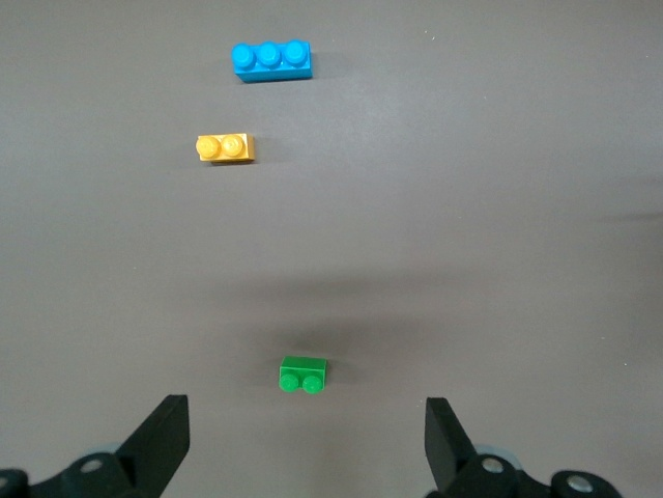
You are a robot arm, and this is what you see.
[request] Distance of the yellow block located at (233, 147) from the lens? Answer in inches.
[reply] 19.6in
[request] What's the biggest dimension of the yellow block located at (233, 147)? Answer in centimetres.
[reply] 6.9cm
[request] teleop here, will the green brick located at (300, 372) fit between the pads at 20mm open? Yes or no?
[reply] no
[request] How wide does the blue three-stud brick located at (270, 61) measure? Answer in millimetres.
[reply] 48mm
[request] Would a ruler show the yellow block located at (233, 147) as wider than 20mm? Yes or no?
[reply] yes
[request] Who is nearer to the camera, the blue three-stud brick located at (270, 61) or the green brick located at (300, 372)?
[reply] the blue three-stud brick
